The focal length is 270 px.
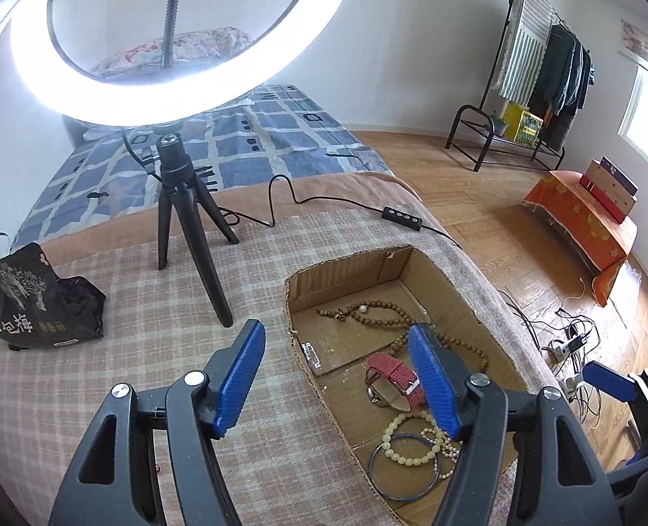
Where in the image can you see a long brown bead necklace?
(377,315)

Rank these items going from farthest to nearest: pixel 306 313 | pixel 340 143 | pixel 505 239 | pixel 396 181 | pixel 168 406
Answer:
1. pixel 505 239
2. pixel 340 143
3. pixel 396 181
4. pixel 306 313
5. pixel 168 406

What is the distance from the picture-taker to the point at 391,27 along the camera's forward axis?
3.567ft

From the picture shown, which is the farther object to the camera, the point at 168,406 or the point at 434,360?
the point at 434,360

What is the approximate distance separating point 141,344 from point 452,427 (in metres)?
0.309

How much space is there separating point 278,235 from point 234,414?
324mm

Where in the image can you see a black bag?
[31, 304]

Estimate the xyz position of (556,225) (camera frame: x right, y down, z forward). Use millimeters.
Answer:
(1295, -202, 1074)

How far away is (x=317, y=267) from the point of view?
269 mm

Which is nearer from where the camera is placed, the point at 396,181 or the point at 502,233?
the point at 396,181

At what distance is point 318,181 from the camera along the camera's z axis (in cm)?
49.2

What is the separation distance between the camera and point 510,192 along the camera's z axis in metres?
1.350

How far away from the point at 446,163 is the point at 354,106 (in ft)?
2.207

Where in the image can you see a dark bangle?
[401, 469]

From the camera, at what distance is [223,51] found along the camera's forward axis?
140mm

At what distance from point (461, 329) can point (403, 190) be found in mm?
344

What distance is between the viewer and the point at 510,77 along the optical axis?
1.094 m

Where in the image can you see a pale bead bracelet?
[405,446]

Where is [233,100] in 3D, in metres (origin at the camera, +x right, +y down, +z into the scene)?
(-0.072, -0.126, 0.175)

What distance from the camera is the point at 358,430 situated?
215mm

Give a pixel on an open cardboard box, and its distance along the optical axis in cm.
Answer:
(390, 260), 30.9 cm

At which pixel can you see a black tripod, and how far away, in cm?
(180, 208), 22.0 cm

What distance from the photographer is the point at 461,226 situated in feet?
3.360
